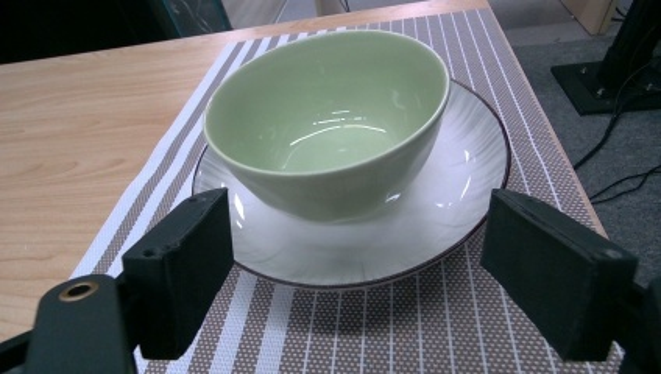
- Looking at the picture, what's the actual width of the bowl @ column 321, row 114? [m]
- ~0.111 metres
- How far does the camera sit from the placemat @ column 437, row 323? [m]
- ~0.155 metres
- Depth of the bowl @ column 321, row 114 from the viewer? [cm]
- ~22.9 centimetres
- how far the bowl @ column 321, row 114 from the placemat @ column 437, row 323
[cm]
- ~14.5 centimetres
